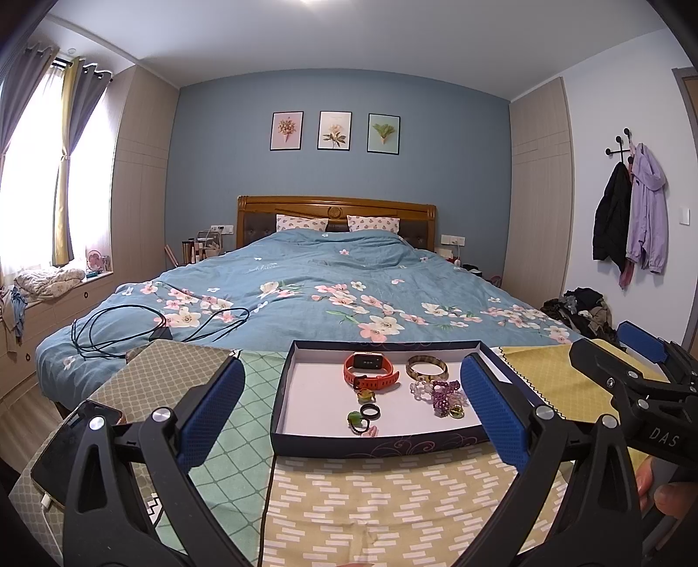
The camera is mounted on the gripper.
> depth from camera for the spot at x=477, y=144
Depth: 223.3 cm.
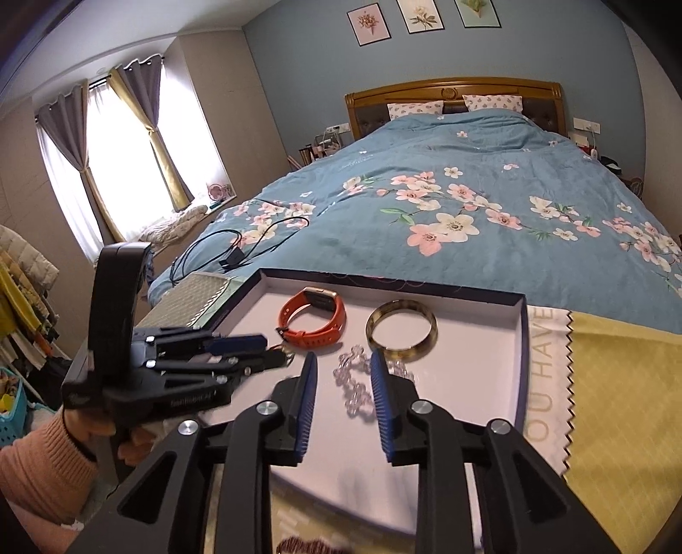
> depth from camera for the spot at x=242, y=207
Depth: 103.4 cm.
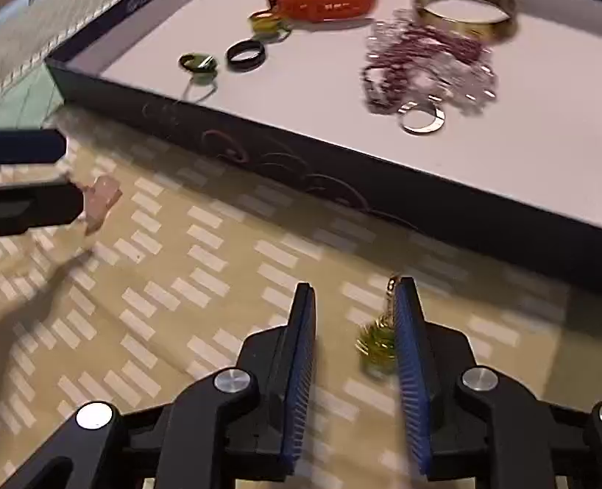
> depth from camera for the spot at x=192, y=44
Depth: 24.7 cm.
